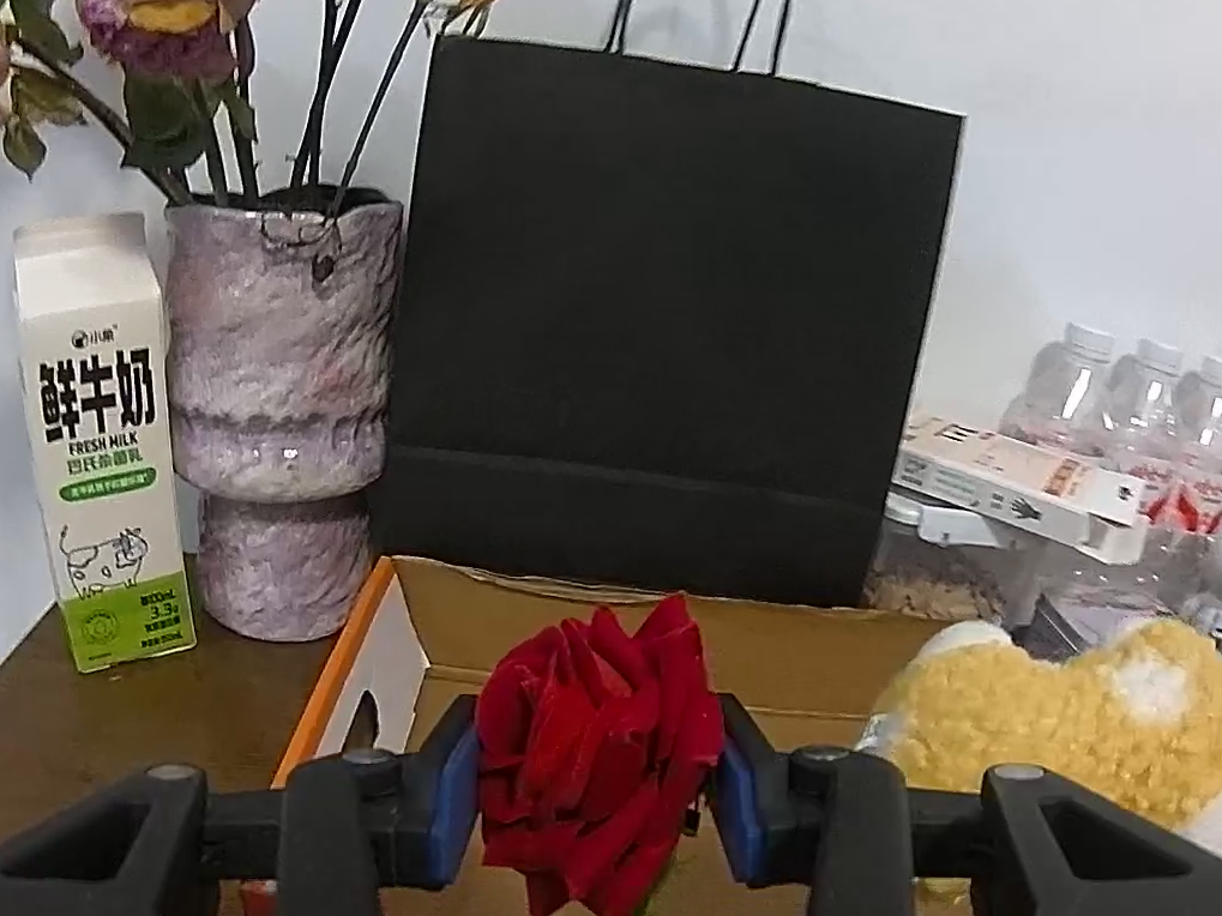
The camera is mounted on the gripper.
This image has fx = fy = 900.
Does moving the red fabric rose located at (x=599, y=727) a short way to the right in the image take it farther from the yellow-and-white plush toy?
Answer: No
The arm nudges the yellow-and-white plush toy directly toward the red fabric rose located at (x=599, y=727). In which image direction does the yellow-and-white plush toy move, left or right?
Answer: Left
